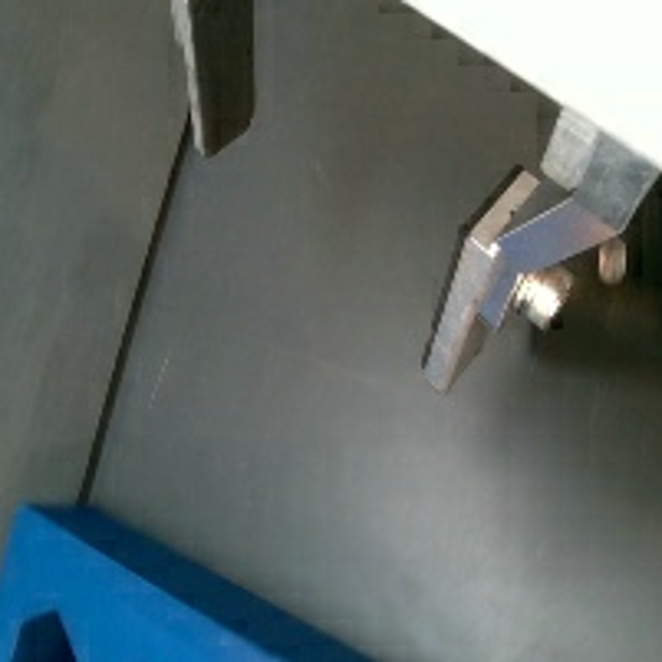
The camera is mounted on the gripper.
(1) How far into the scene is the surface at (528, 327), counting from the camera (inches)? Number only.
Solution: 8.7
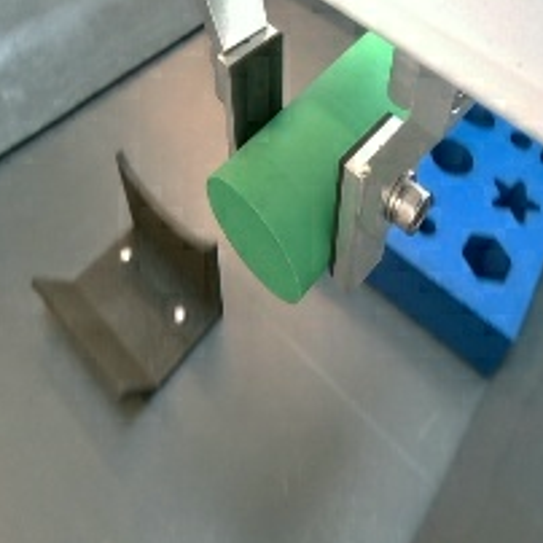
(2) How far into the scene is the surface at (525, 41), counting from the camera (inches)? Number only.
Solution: 2.5
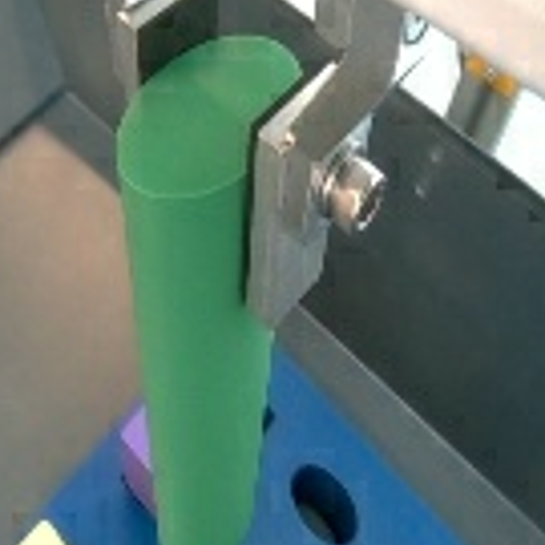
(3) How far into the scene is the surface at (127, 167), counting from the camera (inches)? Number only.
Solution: 4.9
